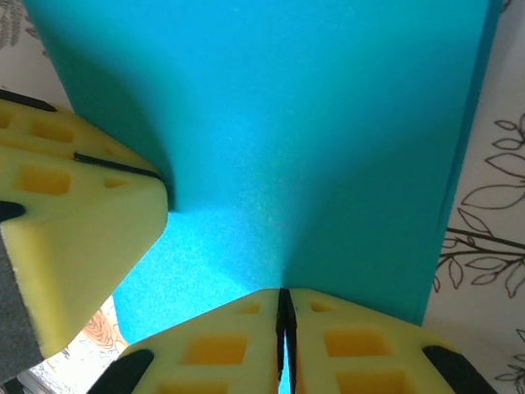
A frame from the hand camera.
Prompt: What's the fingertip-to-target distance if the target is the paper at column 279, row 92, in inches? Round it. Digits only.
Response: 2

